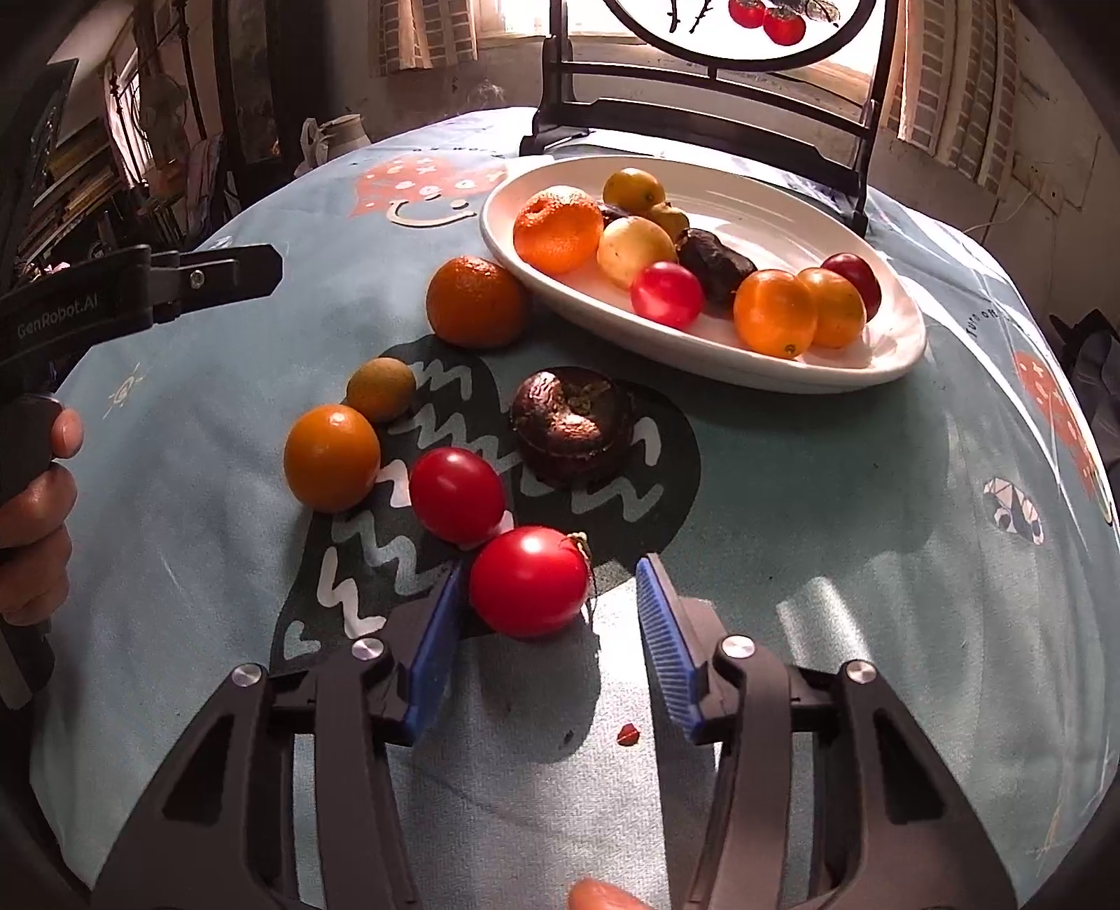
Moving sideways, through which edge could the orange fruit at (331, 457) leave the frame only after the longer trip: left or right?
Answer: Right.
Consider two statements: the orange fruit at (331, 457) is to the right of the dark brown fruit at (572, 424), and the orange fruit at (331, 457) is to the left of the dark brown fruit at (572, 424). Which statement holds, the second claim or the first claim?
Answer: The second claim.
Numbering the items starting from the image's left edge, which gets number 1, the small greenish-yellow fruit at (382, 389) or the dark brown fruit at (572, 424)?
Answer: The small greenish-yellow fruit.
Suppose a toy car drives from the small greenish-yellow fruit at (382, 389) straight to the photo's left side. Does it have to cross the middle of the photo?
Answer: No.
